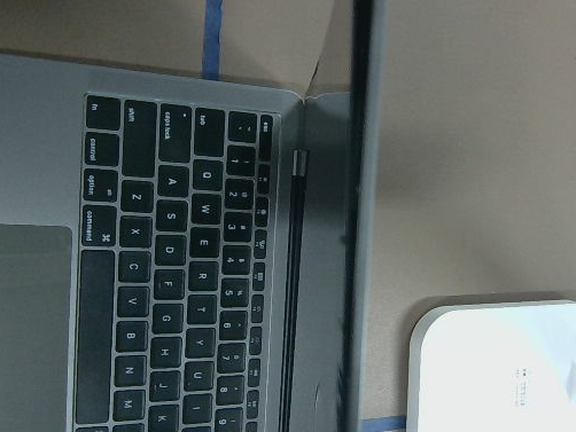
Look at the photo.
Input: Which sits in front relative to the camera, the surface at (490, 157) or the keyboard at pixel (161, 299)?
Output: The keyboard at pixel (161, 299)
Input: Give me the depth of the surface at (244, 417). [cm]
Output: 31.8 centimeters
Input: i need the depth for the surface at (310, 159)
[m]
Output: 0.307 meters
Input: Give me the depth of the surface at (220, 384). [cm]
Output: 31.1 centimeters
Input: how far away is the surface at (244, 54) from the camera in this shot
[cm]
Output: 31.7 centimeters
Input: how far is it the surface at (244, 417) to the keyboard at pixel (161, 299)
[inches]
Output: 3.5 inches
